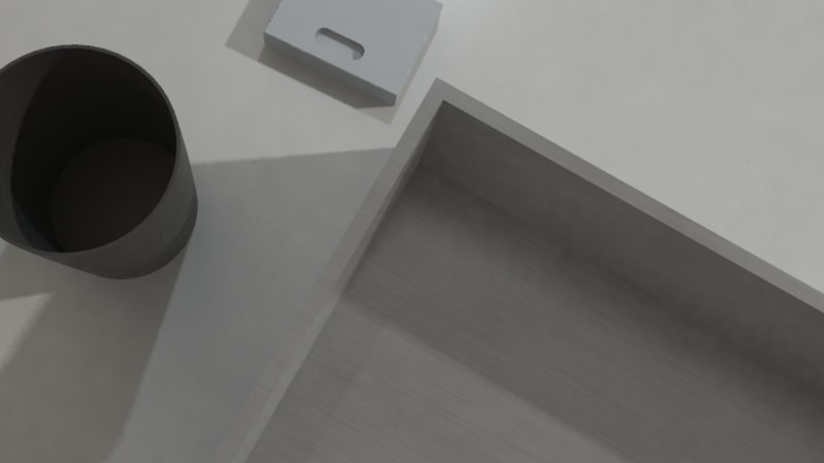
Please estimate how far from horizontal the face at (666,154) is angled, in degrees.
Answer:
0
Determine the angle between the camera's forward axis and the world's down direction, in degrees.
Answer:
12
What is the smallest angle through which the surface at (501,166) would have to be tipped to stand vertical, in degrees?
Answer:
0
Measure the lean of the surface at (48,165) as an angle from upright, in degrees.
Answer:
4
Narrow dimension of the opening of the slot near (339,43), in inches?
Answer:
0.3
